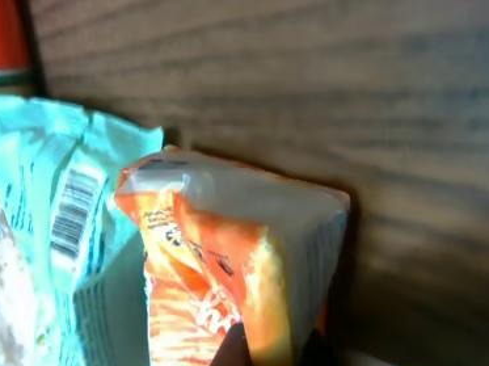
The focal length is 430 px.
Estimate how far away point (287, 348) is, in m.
0.08
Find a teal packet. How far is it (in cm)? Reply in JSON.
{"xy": [57, 147], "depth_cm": 12.4}
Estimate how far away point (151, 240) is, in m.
0.10
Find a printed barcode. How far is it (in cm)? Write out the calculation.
Pixel: (80, 193)
Endpoints: (60, 251), (86, 173)
Size in the image = √((86 − 60)² + (251 − 173)²) = 82 px
Actual size ≈ 2.4 cm
Depth = focal length × actual size ÷ size in the image = 430 × 2.4 ÷ 82 = 12.6 cm
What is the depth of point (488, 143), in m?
0.07
